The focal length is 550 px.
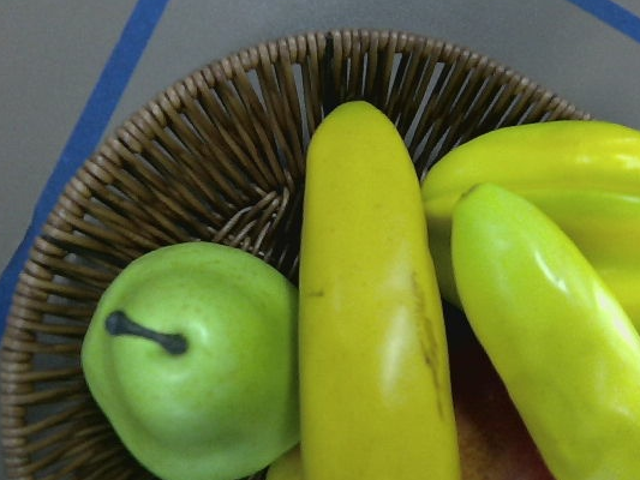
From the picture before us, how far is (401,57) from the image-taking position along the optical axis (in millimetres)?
212

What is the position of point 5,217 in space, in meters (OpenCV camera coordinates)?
(-0.117, -0.008, 0.210)

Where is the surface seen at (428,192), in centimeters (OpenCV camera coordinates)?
(3.6, -1.6, 18.3)

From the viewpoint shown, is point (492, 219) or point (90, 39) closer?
point (492, 219)

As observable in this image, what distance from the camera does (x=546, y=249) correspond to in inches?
5.39

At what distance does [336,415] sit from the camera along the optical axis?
0.132 metres

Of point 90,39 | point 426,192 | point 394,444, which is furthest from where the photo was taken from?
point 90,39

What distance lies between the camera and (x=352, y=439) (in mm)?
129

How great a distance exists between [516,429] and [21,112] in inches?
8.18

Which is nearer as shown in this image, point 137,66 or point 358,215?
point 358,215

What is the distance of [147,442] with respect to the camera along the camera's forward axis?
0.156 m

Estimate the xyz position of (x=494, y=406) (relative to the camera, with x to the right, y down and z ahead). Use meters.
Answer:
(0.055, 0.053, 0.174)

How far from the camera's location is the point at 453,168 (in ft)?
0.603

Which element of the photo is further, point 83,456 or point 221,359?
point 83,456

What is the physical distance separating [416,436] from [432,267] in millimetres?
47

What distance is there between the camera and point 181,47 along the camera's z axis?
21.8 cm

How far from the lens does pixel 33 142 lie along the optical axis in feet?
0.691

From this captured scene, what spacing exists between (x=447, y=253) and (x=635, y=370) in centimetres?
6.0

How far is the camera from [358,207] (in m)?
0.153

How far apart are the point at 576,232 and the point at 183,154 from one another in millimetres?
137

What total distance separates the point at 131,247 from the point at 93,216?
0.060 ft

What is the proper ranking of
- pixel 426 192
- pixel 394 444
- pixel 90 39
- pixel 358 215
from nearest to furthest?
pixel 394 444
pixel 358 215
pixel 426 192
pixel 90 39

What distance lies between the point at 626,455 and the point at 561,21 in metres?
0.186
